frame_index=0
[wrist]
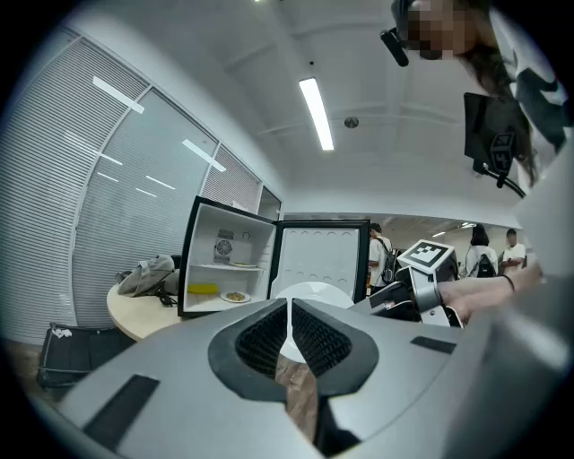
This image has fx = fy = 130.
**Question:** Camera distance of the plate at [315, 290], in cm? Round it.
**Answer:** 23

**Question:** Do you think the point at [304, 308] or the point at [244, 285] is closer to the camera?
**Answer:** point at [304, 308]

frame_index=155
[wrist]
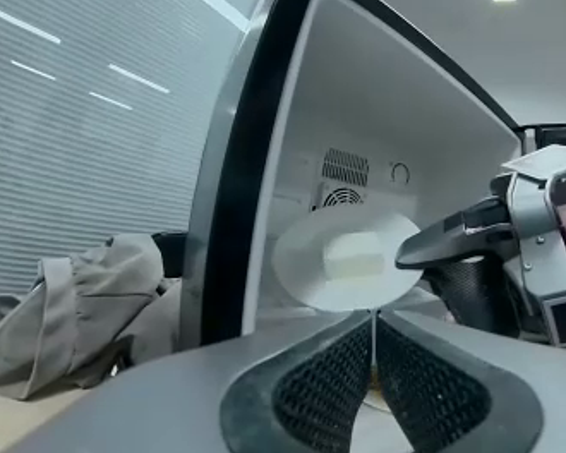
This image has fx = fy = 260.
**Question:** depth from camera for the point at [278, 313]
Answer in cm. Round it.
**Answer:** 21

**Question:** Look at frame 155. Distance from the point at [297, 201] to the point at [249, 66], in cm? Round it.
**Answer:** 25

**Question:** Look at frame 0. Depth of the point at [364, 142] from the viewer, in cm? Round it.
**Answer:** 237

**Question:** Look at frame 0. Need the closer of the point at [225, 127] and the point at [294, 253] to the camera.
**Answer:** point at [294, 253]

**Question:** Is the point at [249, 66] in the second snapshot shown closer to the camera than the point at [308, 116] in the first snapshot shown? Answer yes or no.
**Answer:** yes

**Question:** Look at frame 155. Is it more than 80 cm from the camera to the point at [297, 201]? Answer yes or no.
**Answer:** no

